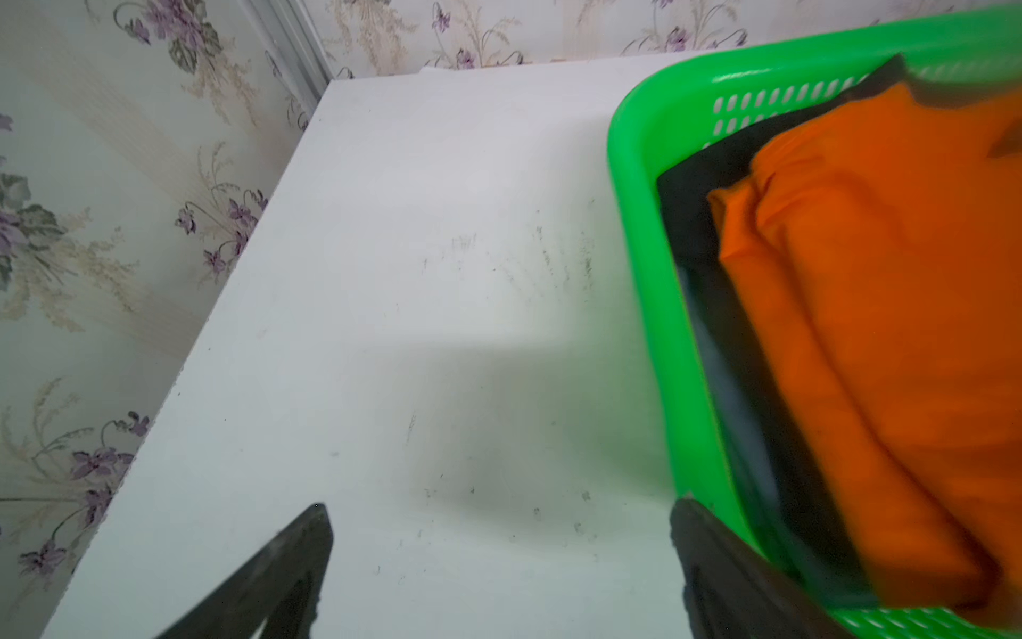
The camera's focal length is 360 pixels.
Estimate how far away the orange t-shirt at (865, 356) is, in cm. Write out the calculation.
Real span ≈ 19.0 cm
Edges: (865, 100), (865, 569)
Apparent span = 569 - 100 = 469 px
Depth = focal length × real span / apparent span = 360 × 19.0 / 469 = 14.6 cm
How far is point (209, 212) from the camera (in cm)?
33.5
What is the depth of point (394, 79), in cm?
40.6
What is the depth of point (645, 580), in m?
0.171
